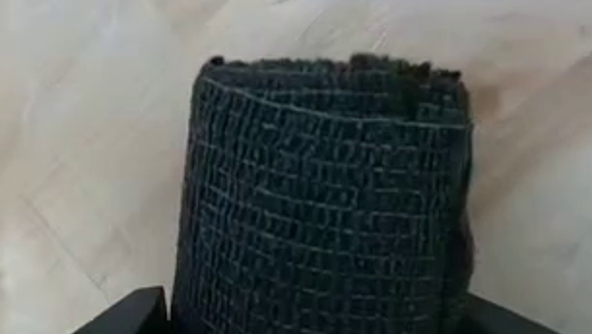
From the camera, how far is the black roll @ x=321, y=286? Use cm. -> 8.4 centimeters
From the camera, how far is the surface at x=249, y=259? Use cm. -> 8.6 centimeters
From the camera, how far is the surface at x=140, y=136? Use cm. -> 12.3 centimeters
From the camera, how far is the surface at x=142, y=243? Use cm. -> 12.7 centimeters
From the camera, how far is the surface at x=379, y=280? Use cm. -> 8.4 centimeters
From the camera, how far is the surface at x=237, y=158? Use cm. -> 8.6 centimeters
